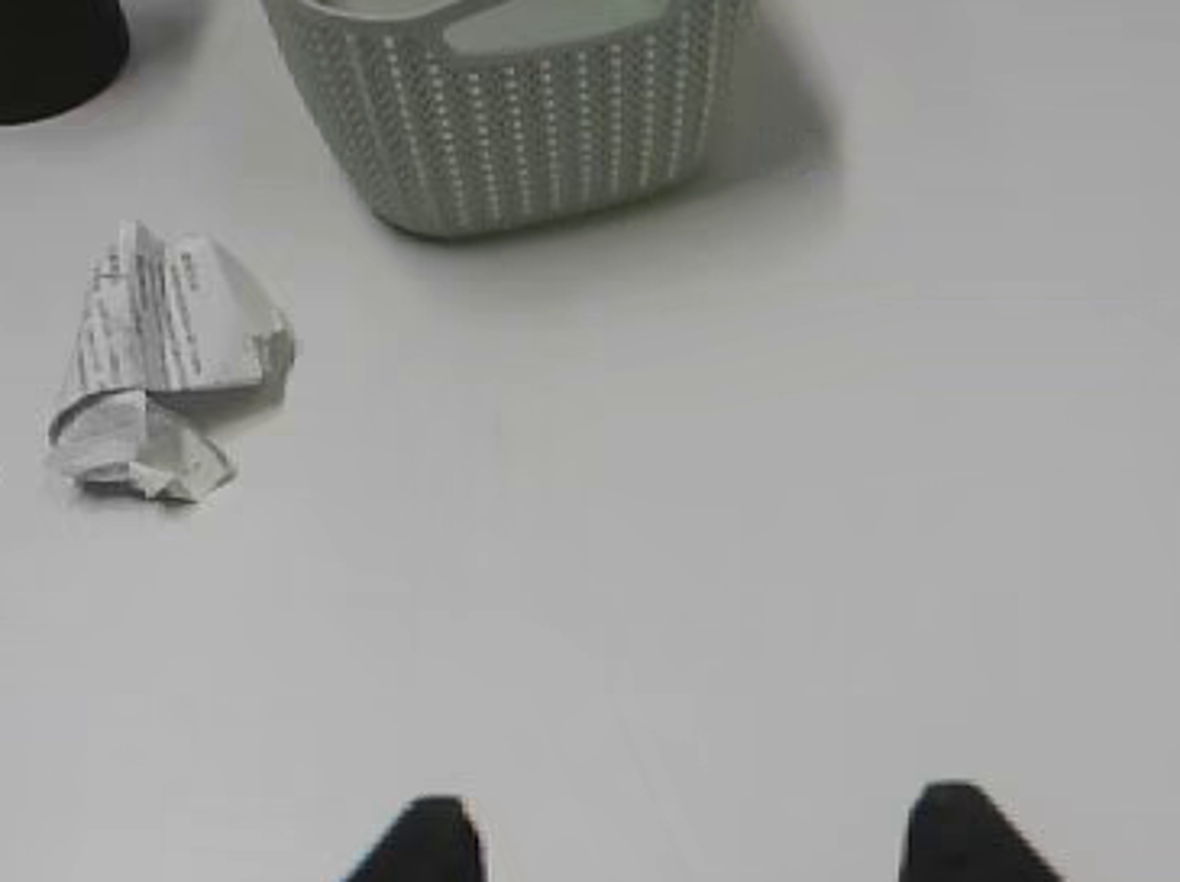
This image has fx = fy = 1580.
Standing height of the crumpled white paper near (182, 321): 4 cm
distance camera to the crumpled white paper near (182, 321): 45 cm
